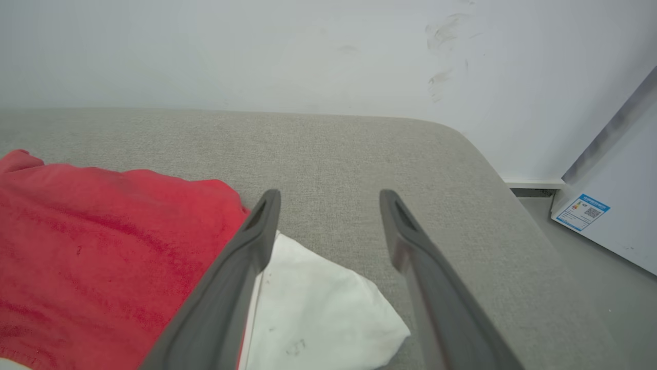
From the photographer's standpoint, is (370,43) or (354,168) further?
(370,43)

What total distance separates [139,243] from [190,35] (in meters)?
0.46

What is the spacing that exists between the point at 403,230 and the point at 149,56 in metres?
0.63

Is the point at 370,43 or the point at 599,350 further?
the point at 370,43

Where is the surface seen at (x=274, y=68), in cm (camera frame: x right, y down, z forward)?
(-11.3, -24.0, 52.6)

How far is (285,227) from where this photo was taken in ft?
0.79

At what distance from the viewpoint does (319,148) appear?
34.1 centimetres

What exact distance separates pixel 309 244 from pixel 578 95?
756 millimetres

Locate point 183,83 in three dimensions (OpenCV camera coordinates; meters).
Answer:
(-0.315, -0.216, 0.539)

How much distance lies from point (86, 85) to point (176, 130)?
39.1 cm

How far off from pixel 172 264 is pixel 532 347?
28.6 centimetres

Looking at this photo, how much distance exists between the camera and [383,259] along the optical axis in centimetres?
22.7

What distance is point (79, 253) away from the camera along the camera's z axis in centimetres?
18.2

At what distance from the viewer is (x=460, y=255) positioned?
240 millimetres

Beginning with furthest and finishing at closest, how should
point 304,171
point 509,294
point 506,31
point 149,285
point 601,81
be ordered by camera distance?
1. point 601,81
2. point 506,31
3. point 304,171
4. point 509,294
5. point 149,285

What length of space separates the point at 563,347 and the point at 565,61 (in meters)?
0.61

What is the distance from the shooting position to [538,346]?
7.41 inches

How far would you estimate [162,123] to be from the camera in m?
0.37

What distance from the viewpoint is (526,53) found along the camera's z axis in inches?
20.16

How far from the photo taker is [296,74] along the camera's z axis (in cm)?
53.6

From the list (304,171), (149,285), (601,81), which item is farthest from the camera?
(601,81)

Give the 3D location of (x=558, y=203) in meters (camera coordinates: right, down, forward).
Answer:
(0.706, 0.065, 0.747)

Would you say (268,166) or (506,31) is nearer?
(268,166)
